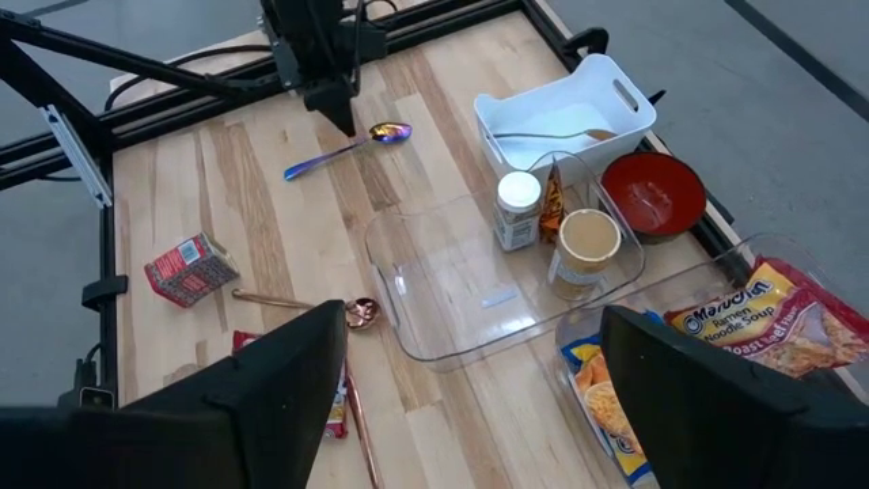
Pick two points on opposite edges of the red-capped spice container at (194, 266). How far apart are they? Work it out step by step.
Real size ≈ 7.1 cm
Edge pixels: (176, 247), (205, 295)
Apparent size = √((205 - 176)² + (295 - 247)²) = 56 px
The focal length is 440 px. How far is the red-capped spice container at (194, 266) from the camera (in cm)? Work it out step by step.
Distance from the camera = focal length × real size / apparent size = 440 × 7.1 / 56 = 55.8 cm
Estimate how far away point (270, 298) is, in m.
0.562
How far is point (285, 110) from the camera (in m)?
0.715
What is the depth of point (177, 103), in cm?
73.2
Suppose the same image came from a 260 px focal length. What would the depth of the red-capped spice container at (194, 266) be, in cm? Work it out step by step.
Distance from the camera = focal length × real size / apparent size = 260 × 7.1 / 56 = 33.0 cm
